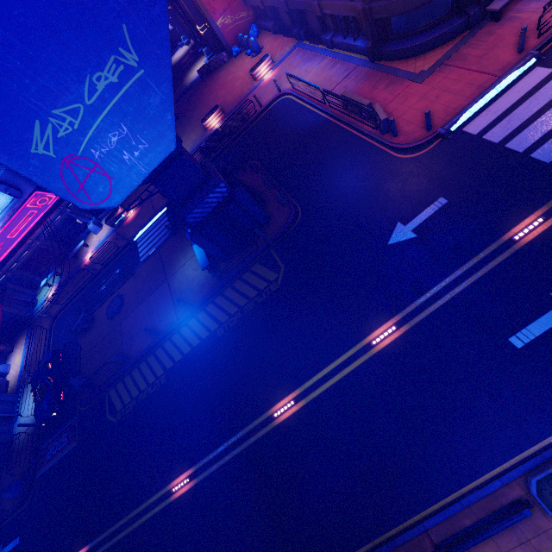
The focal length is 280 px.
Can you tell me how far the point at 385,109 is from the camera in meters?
15.4

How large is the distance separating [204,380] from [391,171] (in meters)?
14.2

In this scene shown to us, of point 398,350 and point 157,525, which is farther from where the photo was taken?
point 157,525

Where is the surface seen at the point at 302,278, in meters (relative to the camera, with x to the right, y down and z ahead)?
(1.32, 0.11, 13.84)

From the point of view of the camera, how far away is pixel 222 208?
49.2 feet

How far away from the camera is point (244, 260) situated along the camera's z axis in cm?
1622

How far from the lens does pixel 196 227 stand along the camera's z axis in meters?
15.4

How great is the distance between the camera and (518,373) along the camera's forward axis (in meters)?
8.34

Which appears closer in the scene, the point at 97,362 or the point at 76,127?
the point at 76,127

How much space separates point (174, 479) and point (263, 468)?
16.3 ft

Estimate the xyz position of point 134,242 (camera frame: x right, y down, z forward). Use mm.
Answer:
(-12670, -2983, 24797)

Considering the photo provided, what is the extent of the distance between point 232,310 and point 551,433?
1291cm

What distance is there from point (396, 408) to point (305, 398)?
345cm

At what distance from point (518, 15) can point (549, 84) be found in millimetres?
5082

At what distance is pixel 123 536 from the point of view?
13.1 meters

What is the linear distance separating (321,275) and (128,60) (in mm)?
10341

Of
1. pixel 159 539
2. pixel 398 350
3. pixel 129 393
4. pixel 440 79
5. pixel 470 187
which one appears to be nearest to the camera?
pixel 398 350

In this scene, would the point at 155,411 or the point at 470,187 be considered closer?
the point at 470,187

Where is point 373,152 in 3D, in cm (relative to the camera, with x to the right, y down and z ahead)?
(521, -665, 1482)

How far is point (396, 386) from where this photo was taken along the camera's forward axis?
9836 mm

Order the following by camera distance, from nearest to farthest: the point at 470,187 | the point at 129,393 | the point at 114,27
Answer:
1. the point at 114,27
2. the point at 470,187
3. the point at 129,393

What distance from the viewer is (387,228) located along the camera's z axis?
12.5m

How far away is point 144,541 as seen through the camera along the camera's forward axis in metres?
12.4
